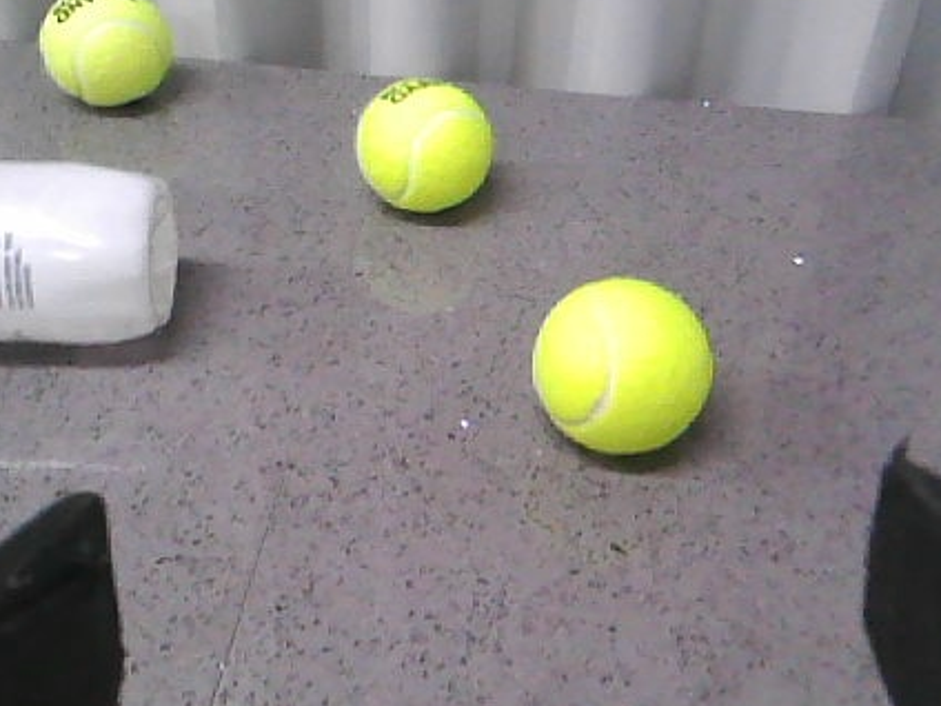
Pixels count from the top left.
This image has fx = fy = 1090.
The real width of the tennis ball located at (624, 362) is roughly 2.5 in.
The tennis ball located at (624, 362) is at a depth of 15.1 in.
